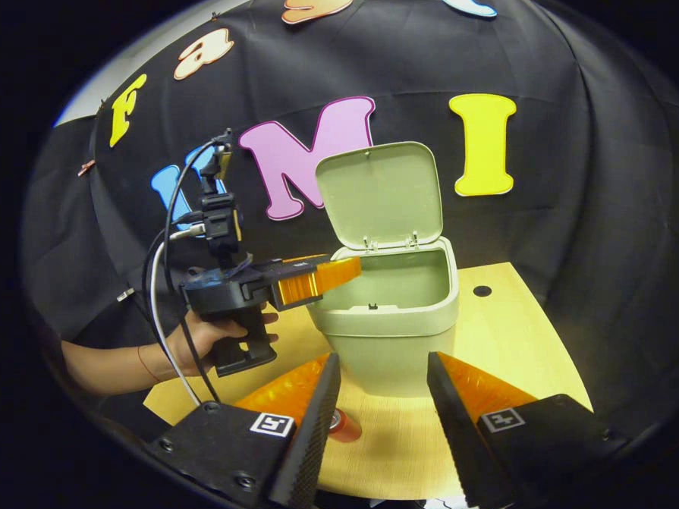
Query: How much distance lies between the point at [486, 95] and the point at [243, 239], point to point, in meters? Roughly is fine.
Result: approx. 0.82 meters
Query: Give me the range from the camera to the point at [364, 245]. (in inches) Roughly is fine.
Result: approx. 17 inches
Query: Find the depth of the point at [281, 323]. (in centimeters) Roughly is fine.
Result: approx. 70 centimeters
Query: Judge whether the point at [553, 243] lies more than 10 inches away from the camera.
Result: yes
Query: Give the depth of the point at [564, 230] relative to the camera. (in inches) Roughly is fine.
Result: approx. 20 inches
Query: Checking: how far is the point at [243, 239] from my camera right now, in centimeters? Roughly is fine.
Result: approx. 76 centimeters
